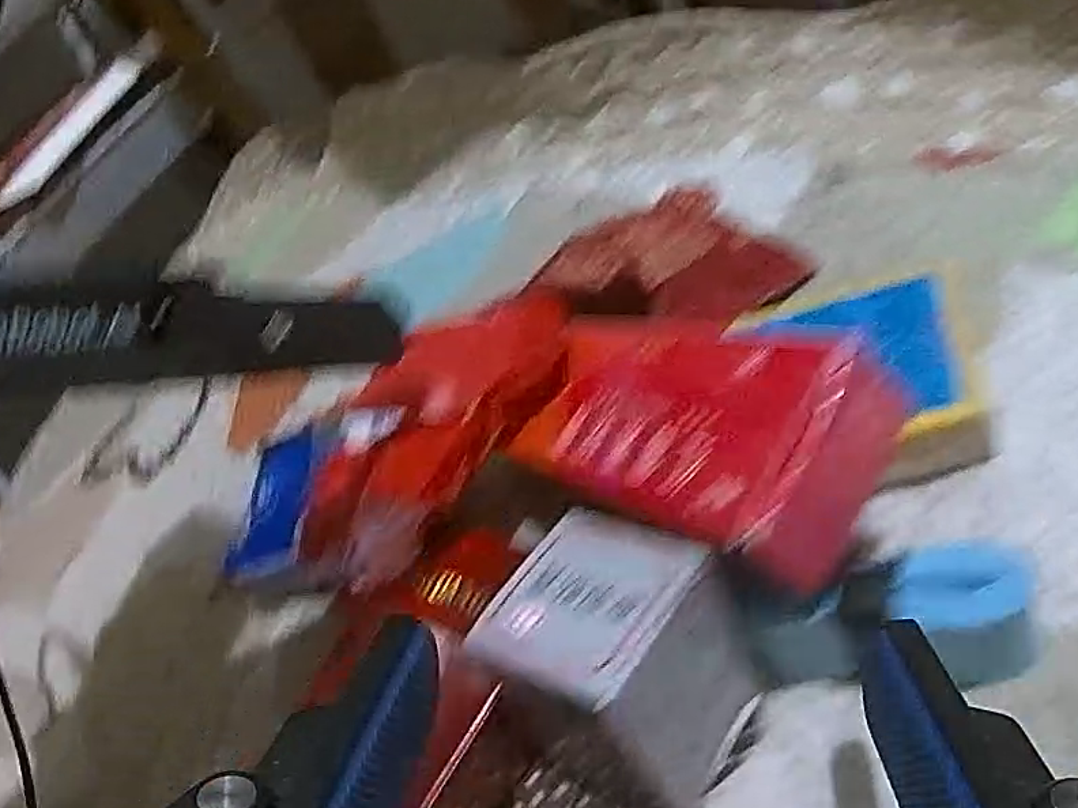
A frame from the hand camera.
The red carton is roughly 4cm across.
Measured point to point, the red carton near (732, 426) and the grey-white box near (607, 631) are 4cm apart.
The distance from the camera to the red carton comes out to 15cm.
